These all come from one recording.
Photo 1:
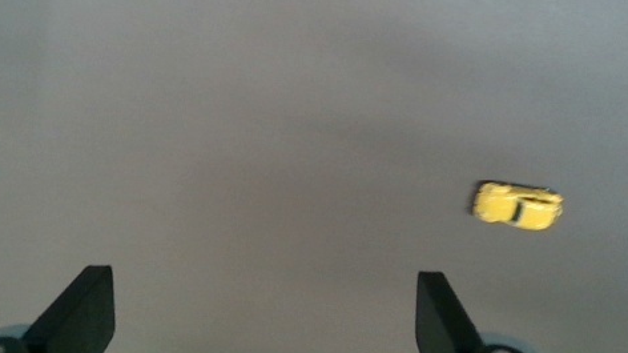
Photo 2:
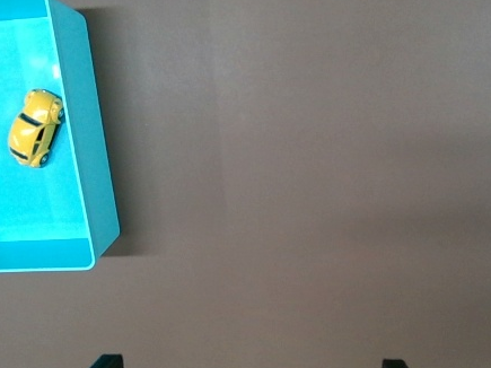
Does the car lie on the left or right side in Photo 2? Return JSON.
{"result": "left"}
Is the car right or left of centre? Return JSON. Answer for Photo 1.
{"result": "right"}
